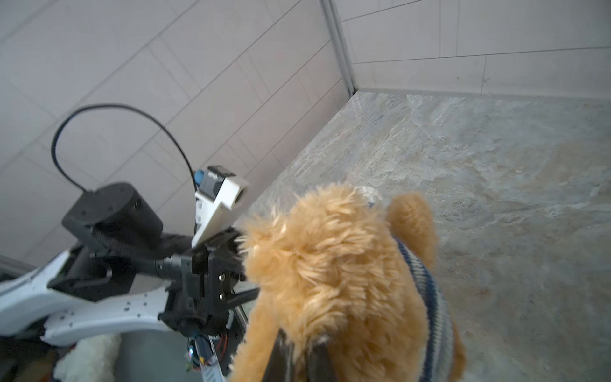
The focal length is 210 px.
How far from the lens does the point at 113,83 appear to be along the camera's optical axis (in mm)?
482

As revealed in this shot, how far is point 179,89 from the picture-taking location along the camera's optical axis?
54.9 centimetres

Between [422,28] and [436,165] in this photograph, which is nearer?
[436,165]

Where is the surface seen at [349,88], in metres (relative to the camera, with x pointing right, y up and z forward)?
(0.205, 0.410, 0.800)

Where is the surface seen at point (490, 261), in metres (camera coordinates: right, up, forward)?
(0.299, -0.079, 0.325)

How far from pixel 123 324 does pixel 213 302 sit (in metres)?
0.253

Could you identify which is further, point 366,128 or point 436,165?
point 366,128

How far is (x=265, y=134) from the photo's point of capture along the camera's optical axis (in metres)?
0.711

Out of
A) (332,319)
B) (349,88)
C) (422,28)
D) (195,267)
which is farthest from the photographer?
(349,88)

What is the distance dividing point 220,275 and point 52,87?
547 mm

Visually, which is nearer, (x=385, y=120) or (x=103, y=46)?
(x=103, y=46)

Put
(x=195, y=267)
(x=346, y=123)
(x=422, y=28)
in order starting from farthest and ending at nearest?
(x=346, y=123), (x=422, y=28), (x=195, y=267)

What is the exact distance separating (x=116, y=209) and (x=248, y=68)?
1.785ft

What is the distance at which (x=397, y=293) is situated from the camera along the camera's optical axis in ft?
0.282

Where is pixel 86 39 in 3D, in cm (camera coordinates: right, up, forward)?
(-42.1, 31.8, 43.7)

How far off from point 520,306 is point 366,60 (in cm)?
69.7

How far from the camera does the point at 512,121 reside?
42.9cm

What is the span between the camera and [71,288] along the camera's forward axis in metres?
0.253

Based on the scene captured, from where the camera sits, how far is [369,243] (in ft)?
0.289

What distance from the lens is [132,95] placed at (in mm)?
505

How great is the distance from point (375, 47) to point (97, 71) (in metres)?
0.705

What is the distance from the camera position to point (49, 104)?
1.453 ft

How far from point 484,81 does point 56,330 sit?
37.48 inches
